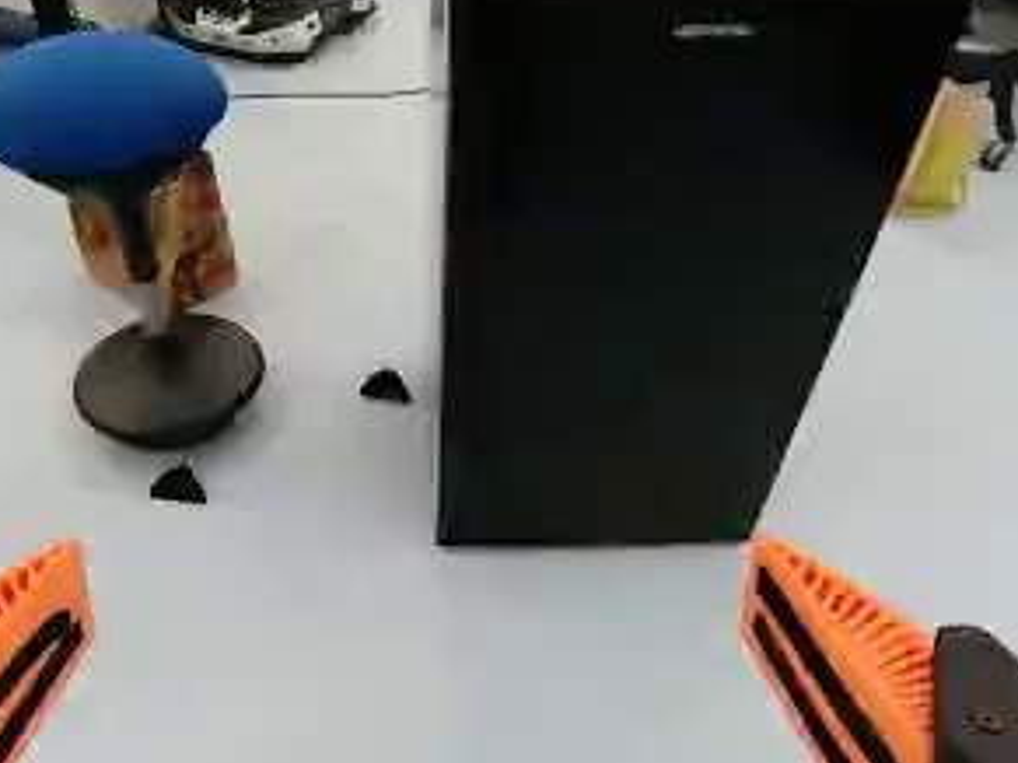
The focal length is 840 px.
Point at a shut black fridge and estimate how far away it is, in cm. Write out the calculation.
Location: (683, 257)
Opposite edges: (440, 181), (895, 185)
Size in the image = sqrt((895 - 440)^2 + (185 - 181)^2) = 455 px
Actual size: about 45.4 cm
Depth = focal length * actual size / size in the image = 840 * 45.4 / 455 = 83.8 cm
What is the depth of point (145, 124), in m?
1.030
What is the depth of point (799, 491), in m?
1.276
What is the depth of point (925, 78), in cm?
76.2
